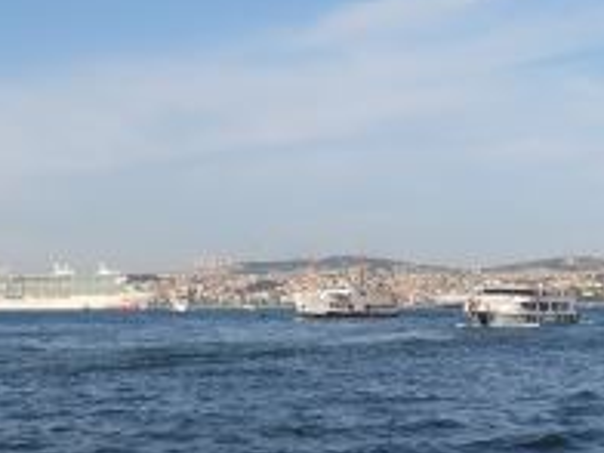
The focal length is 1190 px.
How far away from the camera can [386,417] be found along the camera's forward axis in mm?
41341

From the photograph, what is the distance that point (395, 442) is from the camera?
3405 cm

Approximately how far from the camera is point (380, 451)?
32.0 metres

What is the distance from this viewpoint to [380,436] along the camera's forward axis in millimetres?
35706

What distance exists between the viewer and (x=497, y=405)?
152ft

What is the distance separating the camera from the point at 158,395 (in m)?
50.6
